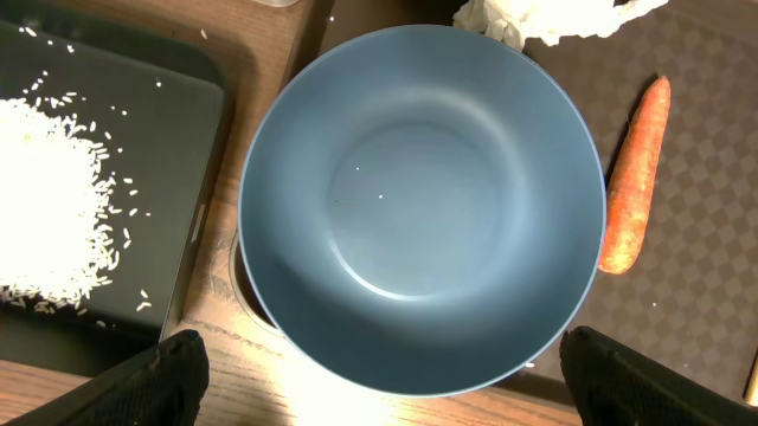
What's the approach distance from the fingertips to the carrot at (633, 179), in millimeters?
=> 158
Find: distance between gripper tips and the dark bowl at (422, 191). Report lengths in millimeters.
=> 166
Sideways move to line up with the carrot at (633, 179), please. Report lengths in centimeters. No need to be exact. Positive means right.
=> 16
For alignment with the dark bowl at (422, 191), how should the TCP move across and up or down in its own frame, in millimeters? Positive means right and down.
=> (27, 25)
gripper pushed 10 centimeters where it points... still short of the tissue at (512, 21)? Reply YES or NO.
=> YES
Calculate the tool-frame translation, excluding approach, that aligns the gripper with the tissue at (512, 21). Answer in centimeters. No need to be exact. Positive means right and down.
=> (8, -7)
